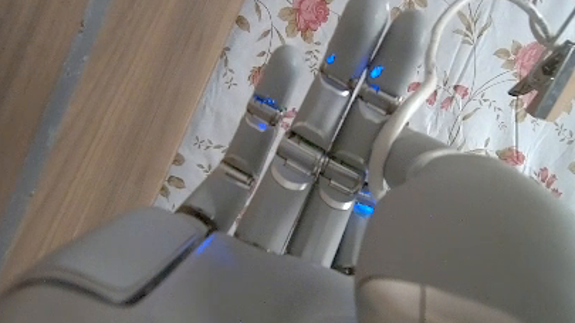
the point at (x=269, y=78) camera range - 5.1 inches.
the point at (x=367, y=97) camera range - 4.3 inches.
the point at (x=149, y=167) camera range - 16.3 inches.
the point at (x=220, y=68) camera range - 19.8 inches.
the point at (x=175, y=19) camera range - 12.7 inches.
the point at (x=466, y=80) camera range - 19.3 inches.
